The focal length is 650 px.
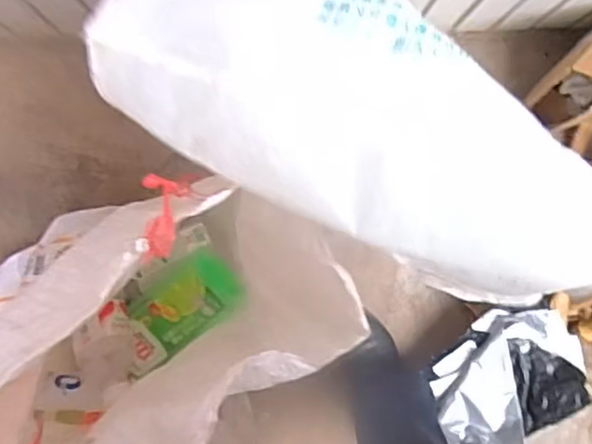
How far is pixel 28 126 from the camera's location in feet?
3.362

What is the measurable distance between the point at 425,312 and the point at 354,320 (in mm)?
414

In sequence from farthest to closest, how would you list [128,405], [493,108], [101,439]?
[128,405], [101,439], [493,108]

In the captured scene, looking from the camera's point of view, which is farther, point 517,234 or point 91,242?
point 91,242

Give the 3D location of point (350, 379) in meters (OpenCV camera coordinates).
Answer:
(0.087, 0.240, 1.009)

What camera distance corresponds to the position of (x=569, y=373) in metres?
0.892

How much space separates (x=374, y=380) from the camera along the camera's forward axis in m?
0.990

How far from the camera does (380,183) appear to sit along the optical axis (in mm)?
461

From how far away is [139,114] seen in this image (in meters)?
0.493

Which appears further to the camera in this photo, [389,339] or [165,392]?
[389,339]

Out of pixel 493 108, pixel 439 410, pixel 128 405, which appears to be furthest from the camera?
pixel 439 410

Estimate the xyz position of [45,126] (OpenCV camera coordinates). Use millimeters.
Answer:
(-377, -148, 1026)

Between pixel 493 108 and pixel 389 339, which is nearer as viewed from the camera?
pixel 493 108

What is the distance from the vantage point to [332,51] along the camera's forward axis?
1.503ft

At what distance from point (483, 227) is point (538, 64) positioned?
68.1 cm

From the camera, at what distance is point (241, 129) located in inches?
18.65

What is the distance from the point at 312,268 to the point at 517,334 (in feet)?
1.539

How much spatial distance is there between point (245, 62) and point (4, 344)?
26.9 cm

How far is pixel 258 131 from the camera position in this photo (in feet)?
1.547

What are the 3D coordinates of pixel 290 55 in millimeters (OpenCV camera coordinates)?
(-3, -120, 462)

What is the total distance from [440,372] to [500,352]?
0.097m

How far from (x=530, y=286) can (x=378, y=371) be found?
56.6cm

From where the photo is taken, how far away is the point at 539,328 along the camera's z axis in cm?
93.6
